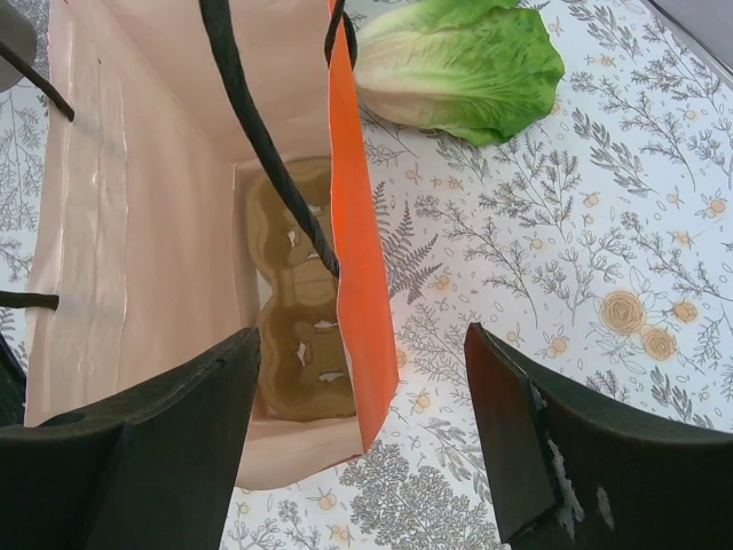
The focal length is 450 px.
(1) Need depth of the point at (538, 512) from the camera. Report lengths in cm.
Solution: It's roughly 8.8 centimetres from the lens.
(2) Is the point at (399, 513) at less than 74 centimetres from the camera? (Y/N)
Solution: Y
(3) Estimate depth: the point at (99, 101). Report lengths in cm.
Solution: I'd say 19.3 centimetres.
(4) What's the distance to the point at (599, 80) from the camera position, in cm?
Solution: 44.2 centimetres from the camera.
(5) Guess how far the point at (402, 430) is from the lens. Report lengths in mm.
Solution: About 392 millimetres from the camera.
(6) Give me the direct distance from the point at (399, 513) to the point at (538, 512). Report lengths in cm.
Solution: roughly 33.0 centimetres
